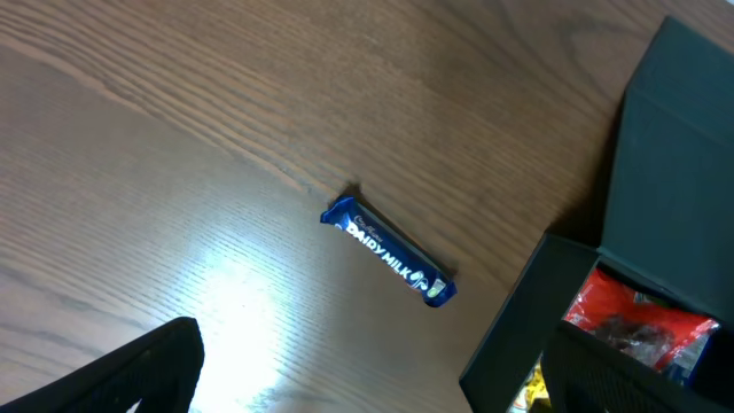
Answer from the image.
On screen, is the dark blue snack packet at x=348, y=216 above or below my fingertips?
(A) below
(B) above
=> B
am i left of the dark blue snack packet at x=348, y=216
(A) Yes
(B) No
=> B
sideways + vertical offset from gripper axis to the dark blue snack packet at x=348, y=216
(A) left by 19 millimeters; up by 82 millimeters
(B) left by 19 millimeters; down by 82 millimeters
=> B
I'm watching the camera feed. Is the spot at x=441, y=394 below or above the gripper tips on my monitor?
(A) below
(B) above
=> A
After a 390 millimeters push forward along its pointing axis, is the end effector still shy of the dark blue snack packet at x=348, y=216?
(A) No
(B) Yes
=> A
